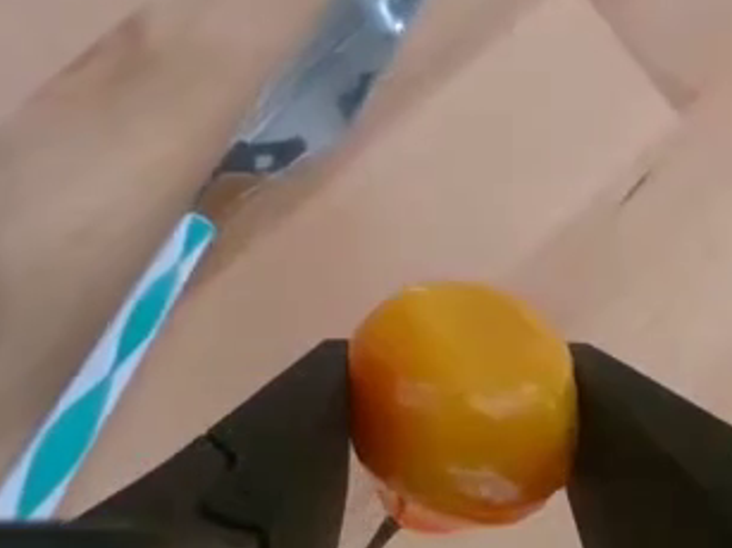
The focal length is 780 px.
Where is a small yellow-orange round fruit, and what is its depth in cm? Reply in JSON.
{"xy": [463, 389], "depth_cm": 8.5}
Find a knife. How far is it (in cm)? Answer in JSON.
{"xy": [311, 103], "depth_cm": 16.1}
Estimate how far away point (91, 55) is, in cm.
15.3
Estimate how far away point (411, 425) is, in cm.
8.7
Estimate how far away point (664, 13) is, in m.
0.176
